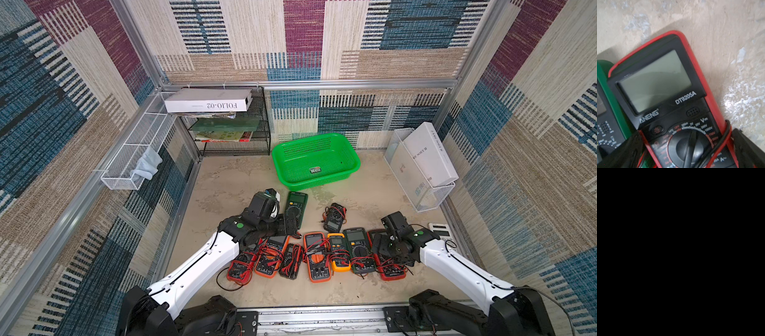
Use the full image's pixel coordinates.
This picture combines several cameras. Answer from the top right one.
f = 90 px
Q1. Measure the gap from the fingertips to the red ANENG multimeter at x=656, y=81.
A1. 0.060 m

